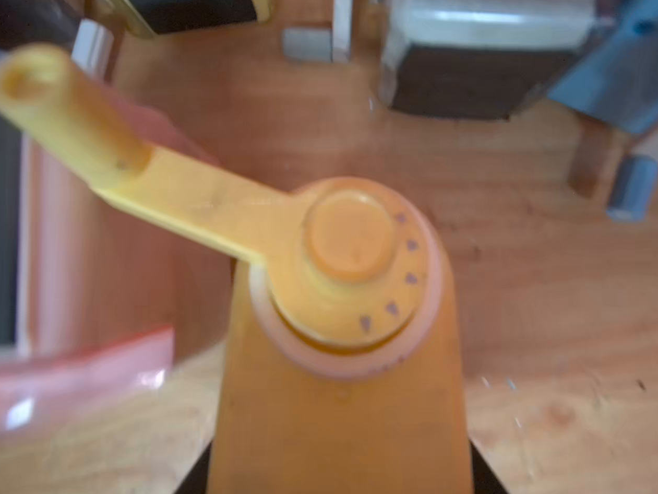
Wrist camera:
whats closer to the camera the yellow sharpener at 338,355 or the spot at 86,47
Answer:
The yellow sharpener at 338,355
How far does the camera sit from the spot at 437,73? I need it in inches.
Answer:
Approximately 4.0 inches
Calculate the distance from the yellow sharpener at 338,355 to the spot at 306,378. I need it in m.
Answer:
Approximately 0.007 metres
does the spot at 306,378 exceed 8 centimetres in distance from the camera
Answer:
No
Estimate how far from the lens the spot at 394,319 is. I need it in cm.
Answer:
Approximately 6.0 centimetres
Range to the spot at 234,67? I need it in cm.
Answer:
Approximately 14.1 centimetres
